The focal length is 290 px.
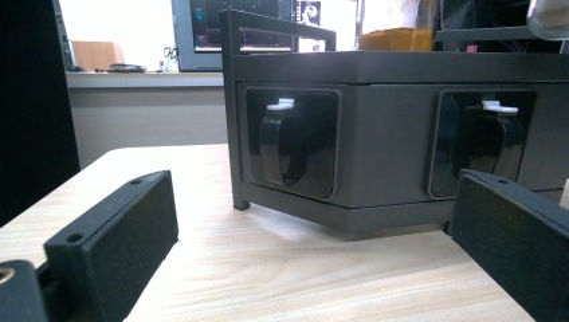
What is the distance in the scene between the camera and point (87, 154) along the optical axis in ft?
4.877

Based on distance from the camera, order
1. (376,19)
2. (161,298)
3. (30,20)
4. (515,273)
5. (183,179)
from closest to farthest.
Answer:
(515,273)
(161,298)
(376,19)
(183,179)
(30,20)

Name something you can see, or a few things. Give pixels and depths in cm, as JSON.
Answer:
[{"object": "dark grey rack", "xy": [403, 154], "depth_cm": 26.5}]

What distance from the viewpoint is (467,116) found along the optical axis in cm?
26.4

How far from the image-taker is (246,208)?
0.364 meters

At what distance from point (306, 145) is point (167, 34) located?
10.746 feet

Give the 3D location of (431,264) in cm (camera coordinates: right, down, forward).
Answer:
(12.8, 9.0, 25.4)

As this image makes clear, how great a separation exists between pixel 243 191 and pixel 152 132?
136.2cm

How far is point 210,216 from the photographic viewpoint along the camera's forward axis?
0.342 m

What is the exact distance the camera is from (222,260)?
10.10 inches

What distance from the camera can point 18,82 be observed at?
3.460 feet

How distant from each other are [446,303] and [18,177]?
141.7 centimetres

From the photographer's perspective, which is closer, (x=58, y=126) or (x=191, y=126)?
(x=58, y=126)

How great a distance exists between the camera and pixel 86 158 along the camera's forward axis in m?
1.490

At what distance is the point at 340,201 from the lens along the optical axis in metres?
0.272

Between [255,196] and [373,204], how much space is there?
0.134 metres

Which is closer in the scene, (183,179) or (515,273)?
(515,273)

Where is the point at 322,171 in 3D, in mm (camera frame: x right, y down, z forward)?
(36, 9, 279)
